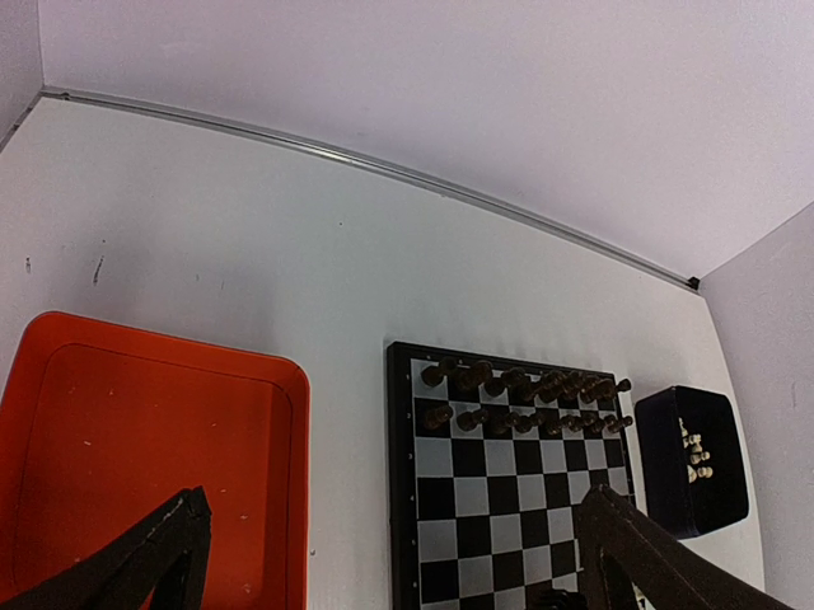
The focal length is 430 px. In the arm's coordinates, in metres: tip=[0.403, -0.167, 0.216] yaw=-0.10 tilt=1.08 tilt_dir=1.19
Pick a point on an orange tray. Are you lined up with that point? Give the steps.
Orange tray: pixel (140, 458)
Where the gripper would land if lowered vertically: (253, 527)
Error right in the picture: about -0.081 m
Error up in the picture: about 0.033 m
Picture right, in the arm's axes = (cos(yaw), sin(yaw)) = (cos(-0.10), sin(-0.10)) = (0.995, -0.100)
Picture up, in the arm's axes = (-sin(yaw), cos(yaw)) = (0.100, 0.995)
Move = error right * picture right + error up * picture up = -0.081 * (0.995, -0.100) + 0.033 * (0.100, 0.995) = (-0.077, 0.041) m
Target = tip + move = (0.403, -0.167) + (-0.077, 0.041) = (0.326, -0.126) m
Distance to move = sqrt((-0.077)^2 + 0.041^2) = 0.087 m
Lined up (within 0.02 m)? 0.087 >= 0.02, so no
